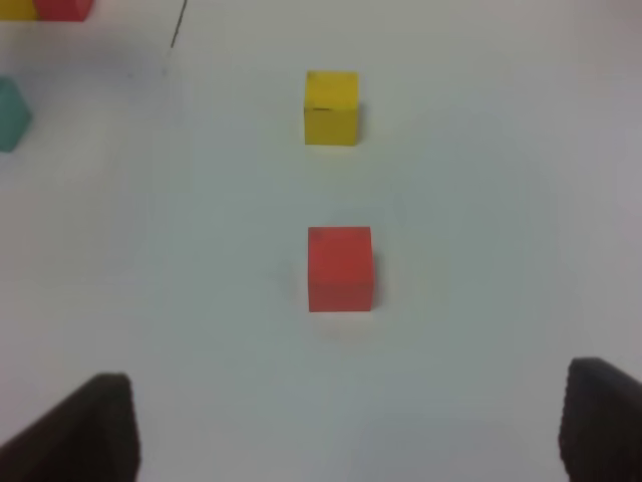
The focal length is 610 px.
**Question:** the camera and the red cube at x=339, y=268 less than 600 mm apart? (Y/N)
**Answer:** Y

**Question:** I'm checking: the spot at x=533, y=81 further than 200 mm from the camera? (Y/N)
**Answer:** Y

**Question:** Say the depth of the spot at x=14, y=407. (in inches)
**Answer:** 14.0 in or so.

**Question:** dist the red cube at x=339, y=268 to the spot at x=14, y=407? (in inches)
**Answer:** 8.0 in

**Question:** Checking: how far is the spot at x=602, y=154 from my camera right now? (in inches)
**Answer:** It's about 18.8 in away.

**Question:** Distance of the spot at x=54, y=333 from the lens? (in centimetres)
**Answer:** The camera is 38.2 cm from the spot at x=54, y=333.

